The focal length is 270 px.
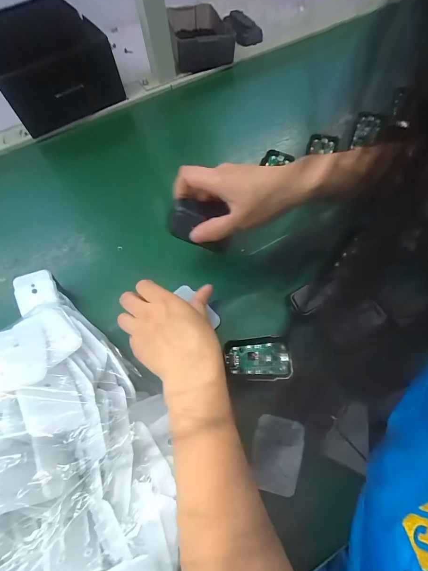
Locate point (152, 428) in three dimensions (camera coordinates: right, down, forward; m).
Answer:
(-0.056, 0.132, 0.239)

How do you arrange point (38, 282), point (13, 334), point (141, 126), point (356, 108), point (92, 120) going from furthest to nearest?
point (356, 108), point (141, 126), point (92, 120), point (38, 282), point (13, 334)

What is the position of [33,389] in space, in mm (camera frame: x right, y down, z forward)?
(-147, 87, 217)

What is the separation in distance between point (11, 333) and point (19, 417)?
3.40 inches

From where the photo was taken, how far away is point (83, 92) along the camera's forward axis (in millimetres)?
482

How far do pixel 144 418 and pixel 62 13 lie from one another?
66.7cm

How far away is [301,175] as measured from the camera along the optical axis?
0.841 feet

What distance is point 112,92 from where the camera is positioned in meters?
0.51

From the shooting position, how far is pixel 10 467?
190 mm

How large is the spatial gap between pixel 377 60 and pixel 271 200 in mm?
638

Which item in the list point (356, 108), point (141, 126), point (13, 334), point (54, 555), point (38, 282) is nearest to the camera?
point (54, 555)

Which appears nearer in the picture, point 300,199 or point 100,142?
point 300,199

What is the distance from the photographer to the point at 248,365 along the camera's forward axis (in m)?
0.28

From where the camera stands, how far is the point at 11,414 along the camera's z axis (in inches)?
8.01

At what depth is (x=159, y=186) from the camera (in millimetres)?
751

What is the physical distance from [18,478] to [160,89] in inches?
24.47

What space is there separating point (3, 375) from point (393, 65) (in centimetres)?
96.3

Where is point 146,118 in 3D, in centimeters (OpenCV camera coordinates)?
(-13.0, -31.8, 55.3)

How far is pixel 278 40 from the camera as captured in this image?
2.259ft

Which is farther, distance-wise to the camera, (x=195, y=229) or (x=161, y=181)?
(x=161, y=181)

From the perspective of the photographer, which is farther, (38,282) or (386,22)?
(386,22)

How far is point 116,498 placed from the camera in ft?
0.70

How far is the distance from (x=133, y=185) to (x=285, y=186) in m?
0.56
